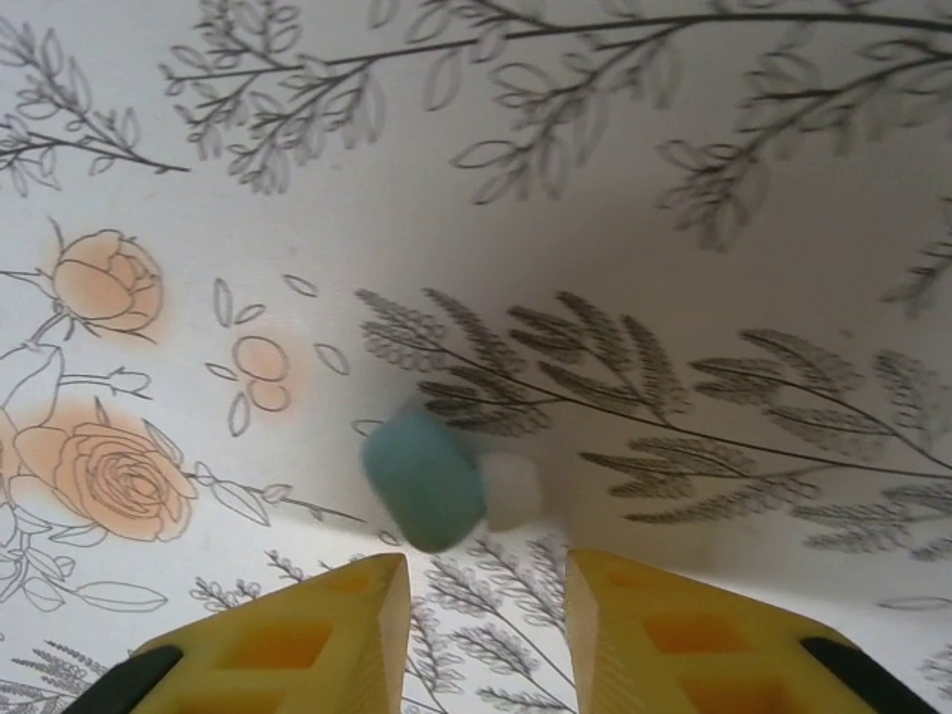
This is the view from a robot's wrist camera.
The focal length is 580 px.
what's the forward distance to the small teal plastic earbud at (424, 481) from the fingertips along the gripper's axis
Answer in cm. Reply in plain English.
The approach depth from the fingertips to the small teal plastic earbud at (424, 481) is about 0.6 cm.
